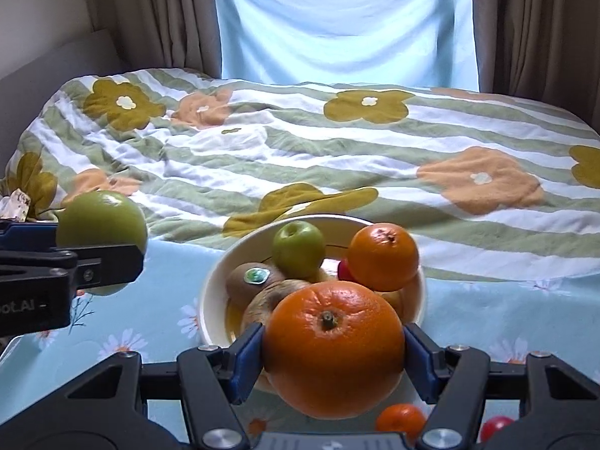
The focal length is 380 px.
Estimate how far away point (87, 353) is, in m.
0.316
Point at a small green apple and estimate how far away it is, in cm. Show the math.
Location: (298, 247)
Edges: (272, 246), (326, 254)
Size in pixels = sqrt((326 - 272)^2 + (254 - 246)^2) = 55 px
Actual size ≈ 5.1 cm
Depth = focal length * actual size / size in pixels = 380 * 5.1 / 55 = 35.2 cm
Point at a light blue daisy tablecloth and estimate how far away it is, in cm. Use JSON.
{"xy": [552, 315], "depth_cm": 30.9}
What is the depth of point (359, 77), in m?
1.482
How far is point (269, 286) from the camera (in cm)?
28.7
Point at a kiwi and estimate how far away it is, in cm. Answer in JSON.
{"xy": [253, 279], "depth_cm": 32.0}
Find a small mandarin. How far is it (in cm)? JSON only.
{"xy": [401, 418], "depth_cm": 23.0}
